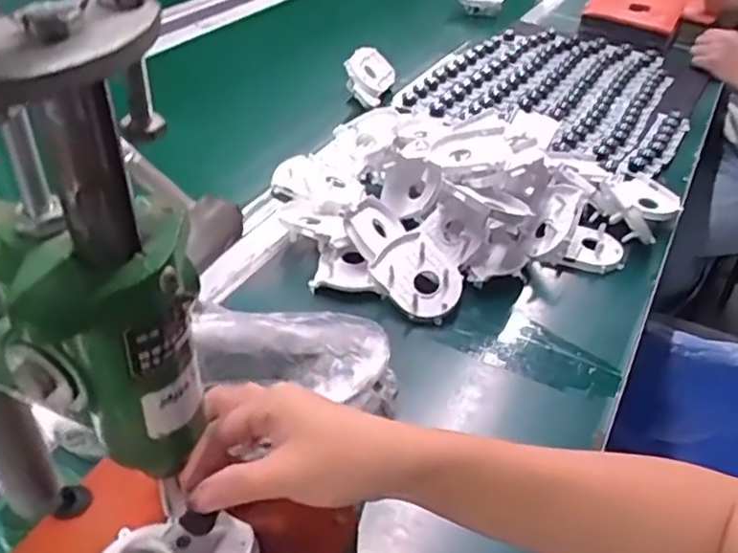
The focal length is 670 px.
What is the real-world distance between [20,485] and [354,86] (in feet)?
2.20

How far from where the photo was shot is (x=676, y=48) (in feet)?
3.43

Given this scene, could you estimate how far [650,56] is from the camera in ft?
3.29

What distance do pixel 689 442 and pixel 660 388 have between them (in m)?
0.08

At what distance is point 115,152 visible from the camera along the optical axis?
21.7cm

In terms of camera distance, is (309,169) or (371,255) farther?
(309,169)

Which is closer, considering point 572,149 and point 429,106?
point 572,149

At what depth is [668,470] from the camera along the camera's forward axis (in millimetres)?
371

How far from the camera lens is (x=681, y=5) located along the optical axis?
135.4 centimetres

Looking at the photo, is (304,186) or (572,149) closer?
(304,186)

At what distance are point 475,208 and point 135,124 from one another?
40.1 cm

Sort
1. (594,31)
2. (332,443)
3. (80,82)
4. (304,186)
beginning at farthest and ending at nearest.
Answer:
1. (594,31)
2. (304,186)
3. (332,443)
4. (80,82)

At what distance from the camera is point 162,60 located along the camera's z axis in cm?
183.4

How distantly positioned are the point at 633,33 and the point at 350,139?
1.864 ft

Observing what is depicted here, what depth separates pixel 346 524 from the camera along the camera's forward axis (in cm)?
37.7

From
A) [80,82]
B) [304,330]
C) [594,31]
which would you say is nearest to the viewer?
[80,82]

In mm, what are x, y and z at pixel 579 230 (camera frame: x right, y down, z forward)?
(221, -49, 688)

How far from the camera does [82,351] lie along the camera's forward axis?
246 millimetres

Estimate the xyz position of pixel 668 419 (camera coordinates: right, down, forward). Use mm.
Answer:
(367, 176, 796)

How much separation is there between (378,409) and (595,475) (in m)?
0.17

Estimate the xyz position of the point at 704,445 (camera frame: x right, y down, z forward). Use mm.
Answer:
(410, 207, 790)

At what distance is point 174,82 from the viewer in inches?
73.40

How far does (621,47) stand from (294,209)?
2.108 ft
